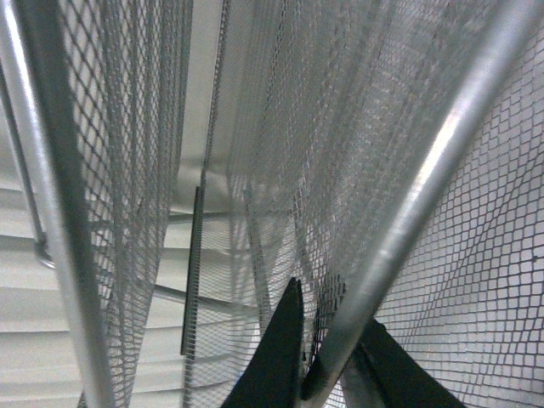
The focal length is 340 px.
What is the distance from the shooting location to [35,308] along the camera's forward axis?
46.9cm

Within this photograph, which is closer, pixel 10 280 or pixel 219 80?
pixel 219 80

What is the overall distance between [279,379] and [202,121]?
363mm

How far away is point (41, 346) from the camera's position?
20.19 inches

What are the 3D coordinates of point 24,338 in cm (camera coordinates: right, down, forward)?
(-37.0, 19.5, 49.9)

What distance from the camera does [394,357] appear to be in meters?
0.07

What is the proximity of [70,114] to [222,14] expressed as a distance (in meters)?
0.31

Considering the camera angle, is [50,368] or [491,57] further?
[50,368]

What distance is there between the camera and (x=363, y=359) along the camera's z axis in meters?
0.07

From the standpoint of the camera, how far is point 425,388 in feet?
0.20

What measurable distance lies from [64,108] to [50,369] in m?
0.64

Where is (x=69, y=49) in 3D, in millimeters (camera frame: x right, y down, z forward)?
(-46, -36, 76)

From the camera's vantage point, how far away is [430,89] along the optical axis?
83 millimetres

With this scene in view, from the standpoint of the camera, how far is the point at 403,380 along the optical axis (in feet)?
0.20

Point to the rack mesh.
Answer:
[128, 170]

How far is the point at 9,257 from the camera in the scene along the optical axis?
0.40 meters

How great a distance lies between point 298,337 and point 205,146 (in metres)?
0.36

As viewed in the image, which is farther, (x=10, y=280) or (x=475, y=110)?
(x=10, y=280)

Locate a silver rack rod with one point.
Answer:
(408, 205)
